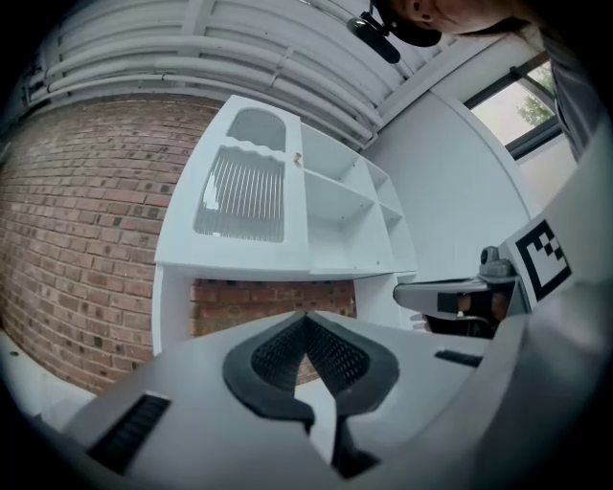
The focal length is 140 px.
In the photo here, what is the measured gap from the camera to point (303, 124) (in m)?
0.553

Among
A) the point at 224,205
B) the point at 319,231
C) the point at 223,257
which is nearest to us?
the point at 223,257

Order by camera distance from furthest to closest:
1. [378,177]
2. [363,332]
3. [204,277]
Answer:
[378,177] → [204,277] → [363,332]

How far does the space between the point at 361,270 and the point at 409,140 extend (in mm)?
1446

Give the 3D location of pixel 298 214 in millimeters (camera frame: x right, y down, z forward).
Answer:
(-22, -70, 352)

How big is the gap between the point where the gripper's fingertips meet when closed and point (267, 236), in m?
0.224

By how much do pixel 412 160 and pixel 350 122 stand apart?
65.2 centimetres

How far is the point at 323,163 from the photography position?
2.546 ft

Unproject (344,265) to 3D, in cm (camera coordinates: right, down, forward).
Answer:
(19.3, 11.9, 73.9)

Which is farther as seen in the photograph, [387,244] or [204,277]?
[387,244]

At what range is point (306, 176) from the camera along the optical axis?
46.9 centimetres

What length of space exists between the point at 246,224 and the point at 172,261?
15.8cm

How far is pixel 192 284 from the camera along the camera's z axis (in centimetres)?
43.2

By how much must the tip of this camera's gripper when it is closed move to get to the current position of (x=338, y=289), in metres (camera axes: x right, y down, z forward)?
(0.163, 0.203, 0.654)

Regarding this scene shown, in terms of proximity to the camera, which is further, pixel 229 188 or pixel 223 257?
pixel 229 188

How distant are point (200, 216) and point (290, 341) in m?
0.279

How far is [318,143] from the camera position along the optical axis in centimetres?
65.1

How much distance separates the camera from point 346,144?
57.90 inches

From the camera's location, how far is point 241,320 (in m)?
0.483

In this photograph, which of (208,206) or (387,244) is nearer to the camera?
(208,206)

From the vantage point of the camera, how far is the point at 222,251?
0.792 feet

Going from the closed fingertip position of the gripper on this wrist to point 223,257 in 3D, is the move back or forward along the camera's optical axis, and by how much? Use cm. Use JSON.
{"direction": "forward", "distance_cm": 12.9}

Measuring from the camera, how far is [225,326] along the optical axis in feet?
1.460

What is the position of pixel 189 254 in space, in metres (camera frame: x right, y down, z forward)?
(-0.205, 0.019, 0.210)

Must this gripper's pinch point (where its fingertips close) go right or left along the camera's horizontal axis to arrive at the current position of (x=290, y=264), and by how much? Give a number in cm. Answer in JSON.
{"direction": "left", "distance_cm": 4.3}

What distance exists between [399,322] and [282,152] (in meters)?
0.749

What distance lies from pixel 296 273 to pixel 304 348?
23.8 cm
